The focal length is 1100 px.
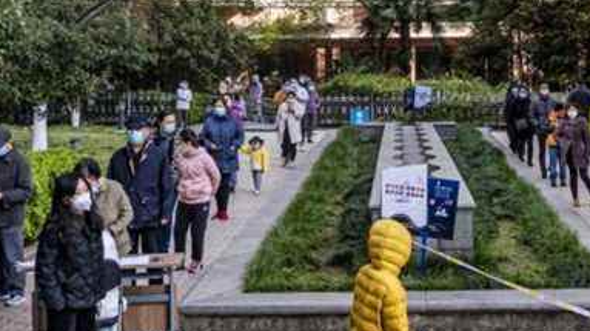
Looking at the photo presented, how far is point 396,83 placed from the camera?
43.7 meters

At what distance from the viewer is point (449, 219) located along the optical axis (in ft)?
39.2

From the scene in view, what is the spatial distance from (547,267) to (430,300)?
235 centimetres

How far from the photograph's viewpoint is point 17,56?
16.7m

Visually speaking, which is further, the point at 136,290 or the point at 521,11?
the point at 521,11

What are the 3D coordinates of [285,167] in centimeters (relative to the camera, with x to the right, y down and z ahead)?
(-20, 4, 2465)

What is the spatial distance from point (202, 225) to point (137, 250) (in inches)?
32.0

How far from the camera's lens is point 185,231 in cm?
1355

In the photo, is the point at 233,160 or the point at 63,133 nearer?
the point at 233,160

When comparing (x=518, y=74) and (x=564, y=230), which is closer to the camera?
(x=564, y=230)

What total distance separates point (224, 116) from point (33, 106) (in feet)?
14.5

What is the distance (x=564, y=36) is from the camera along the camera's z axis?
41.2 m

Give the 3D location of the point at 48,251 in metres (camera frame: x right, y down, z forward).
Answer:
(-1.61, 0.57, 7.41)

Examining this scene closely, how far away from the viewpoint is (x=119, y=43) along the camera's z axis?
25132 millimetres

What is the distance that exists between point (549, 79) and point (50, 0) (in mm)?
27757

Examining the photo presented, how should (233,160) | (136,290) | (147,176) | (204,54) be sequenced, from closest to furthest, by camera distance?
(136,290) → (147,176) → (233,160) → (204,54)

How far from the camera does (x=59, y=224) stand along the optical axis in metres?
7.42

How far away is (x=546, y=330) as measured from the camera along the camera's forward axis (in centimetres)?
981

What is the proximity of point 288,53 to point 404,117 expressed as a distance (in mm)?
21694

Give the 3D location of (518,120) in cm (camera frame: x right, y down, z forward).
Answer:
(494, -99, 2402)

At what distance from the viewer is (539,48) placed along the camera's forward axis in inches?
1656

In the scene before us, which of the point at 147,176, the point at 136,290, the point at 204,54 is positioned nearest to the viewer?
the point at 136,290

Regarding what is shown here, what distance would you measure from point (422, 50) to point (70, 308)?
173 feet
